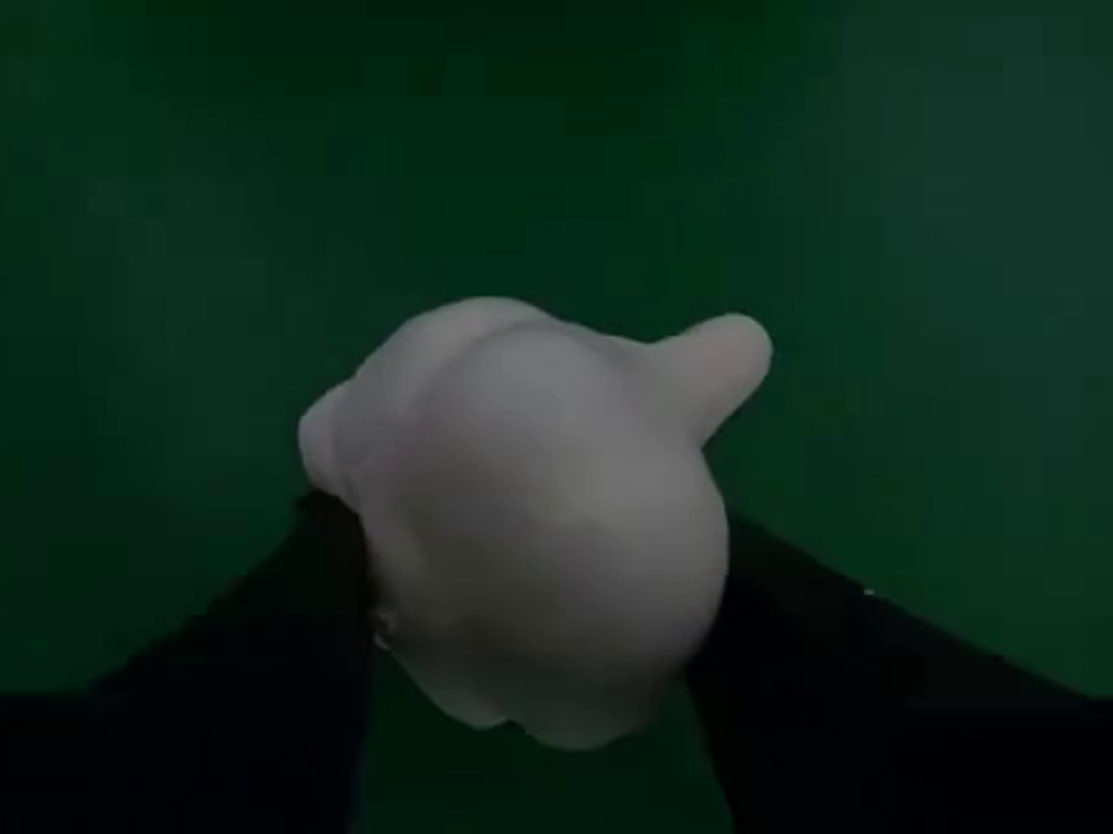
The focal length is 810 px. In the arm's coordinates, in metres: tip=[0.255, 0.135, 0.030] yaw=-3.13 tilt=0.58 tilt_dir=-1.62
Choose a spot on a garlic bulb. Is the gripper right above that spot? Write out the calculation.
Garlic bulb: pixel (519, 524)
Where the gripper would land: (531, 528)
Gap right in the picture ≈ -0.005 m
Gap up in the picture ≈ -0.001 m
Picture right, in the arm's axes = (cos(yaw), sin(yaw)) = (cos(-3.13), sin(-3.13)) = (-1.000, -0.012)
Picture up, in the arm's axes = (-sin(yaw), cos(yaw)) = (0.012, -1.000)
Move = gap right * picture right + gap up * picture up = -0.005 * (-1.000, -0.012) + (-0.001) * (0.012, -1.000) = (0.005, 0.001) m
New position = tip + move = (0.255, 0.135) + (0.005, 0.001) = (0.260, 0.136) m
Length of the move = sqrt(0.005^2 + 0.001^2) = 0.005 m
Lined up (within 0.02 m)? 0.005 < 0.02, so yes
